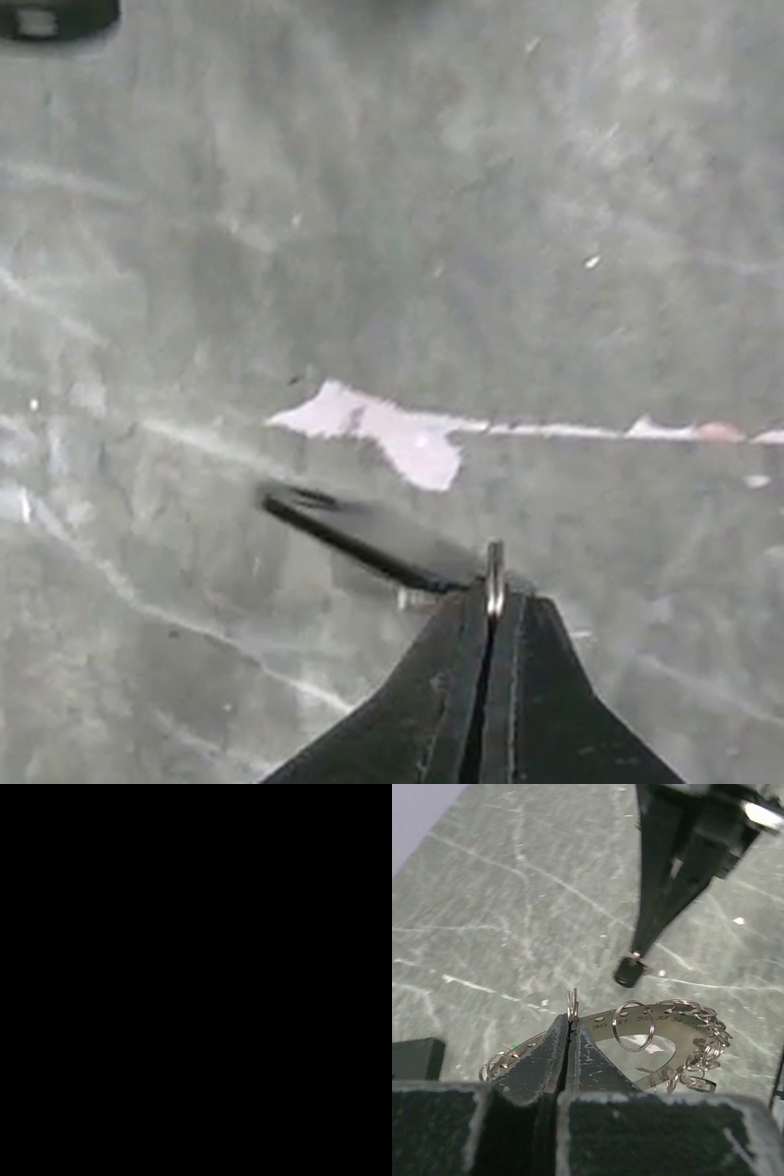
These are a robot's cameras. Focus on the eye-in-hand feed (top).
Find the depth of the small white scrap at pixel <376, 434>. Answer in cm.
22.2 cm
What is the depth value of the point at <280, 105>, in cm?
22.7 cm
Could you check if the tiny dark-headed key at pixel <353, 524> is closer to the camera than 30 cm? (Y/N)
Y
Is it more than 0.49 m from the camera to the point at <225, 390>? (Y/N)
N
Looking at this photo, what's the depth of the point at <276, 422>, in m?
0.219 m
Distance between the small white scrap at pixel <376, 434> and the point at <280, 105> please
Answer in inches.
2.3 in
